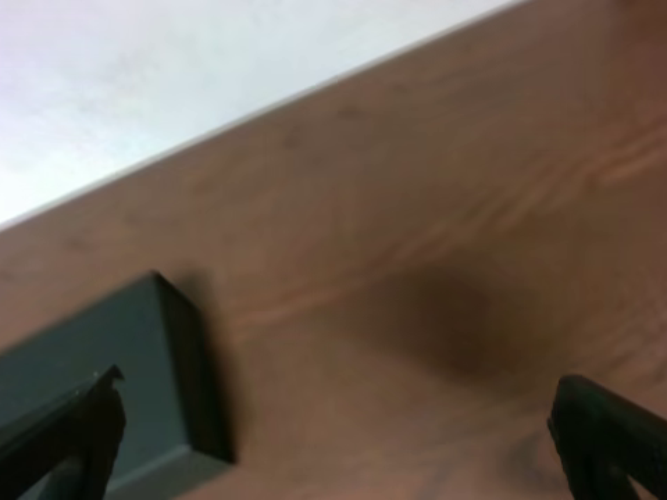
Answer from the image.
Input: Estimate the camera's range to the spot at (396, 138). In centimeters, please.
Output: approximately 56.6 cm
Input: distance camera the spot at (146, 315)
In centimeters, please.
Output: approximately 40.3 cm
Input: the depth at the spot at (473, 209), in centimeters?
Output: approximately 47.6 cm
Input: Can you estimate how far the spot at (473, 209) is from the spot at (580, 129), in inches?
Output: approximately 6.1 in
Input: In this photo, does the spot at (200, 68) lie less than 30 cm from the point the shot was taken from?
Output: no
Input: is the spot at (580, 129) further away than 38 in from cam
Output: no
